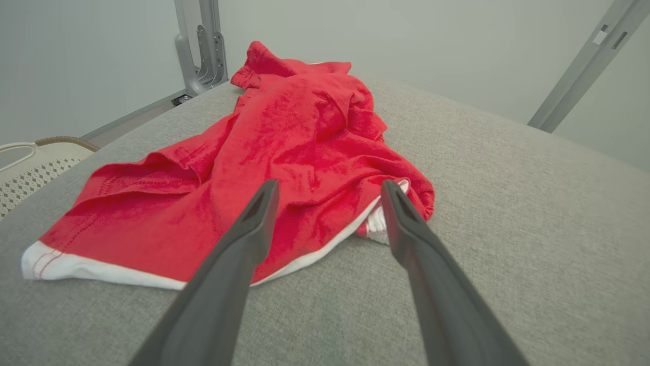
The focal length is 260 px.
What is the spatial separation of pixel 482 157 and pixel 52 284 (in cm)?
37.0

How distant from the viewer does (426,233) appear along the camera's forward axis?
0.078 m

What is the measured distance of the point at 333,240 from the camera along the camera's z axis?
164mm

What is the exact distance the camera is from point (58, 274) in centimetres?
14.1

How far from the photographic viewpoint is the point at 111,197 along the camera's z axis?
0.172 meters

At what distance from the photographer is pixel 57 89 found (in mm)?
529

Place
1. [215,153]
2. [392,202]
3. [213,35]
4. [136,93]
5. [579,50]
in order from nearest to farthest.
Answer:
[392,202] < [215,153] < [579,50] < [136,93] < [213,35]

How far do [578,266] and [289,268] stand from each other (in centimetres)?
21.9

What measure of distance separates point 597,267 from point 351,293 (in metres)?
0.197

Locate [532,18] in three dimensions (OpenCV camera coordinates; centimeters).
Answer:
(44.0, -34.8, 50.8)

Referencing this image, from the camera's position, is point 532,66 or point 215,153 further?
point 532,66

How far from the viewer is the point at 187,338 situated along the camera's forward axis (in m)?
0.054

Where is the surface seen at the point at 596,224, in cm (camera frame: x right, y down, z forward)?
(24.6, 3.8, 22.2)

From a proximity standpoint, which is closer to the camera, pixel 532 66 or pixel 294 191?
pixel 294 191

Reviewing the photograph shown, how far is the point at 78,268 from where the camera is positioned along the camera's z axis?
5.63 inches

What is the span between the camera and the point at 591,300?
171 millimetres

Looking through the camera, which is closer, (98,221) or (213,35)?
(98,221)

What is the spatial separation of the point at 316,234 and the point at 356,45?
66.5 centimetres

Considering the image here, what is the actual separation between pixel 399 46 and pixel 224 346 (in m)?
0.735

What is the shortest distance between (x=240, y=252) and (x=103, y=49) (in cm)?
78.9

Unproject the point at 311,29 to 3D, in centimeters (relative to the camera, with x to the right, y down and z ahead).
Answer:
(-3.8, -43.8, 70.4)

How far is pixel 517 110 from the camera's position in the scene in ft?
2.058

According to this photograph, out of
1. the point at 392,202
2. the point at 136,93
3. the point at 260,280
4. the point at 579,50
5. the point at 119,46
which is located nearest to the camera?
the point at 392,202
